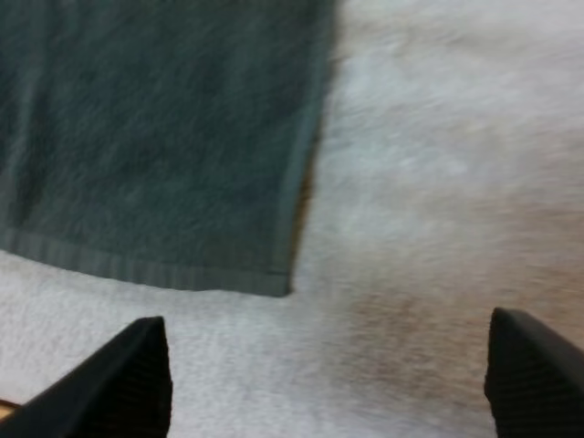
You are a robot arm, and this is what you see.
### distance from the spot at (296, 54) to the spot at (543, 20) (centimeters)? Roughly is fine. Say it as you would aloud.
eleven centimetres

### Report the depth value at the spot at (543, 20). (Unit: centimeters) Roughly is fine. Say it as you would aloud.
twenty-four centimetres

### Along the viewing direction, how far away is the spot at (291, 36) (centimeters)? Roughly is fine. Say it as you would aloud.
twenty-six centimetres

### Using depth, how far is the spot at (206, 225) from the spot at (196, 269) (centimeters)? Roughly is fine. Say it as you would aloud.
two centimetres

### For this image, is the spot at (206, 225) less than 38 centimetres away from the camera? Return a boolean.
true

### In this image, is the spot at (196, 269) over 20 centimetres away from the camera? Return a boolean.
true

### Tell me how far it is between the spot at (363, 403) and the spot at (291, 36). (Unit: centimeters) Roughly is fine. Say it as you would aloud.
seventeen centimetres

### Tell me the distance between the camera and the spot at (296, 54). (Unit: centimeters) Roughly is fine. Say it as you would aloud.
twenty-six centimetres

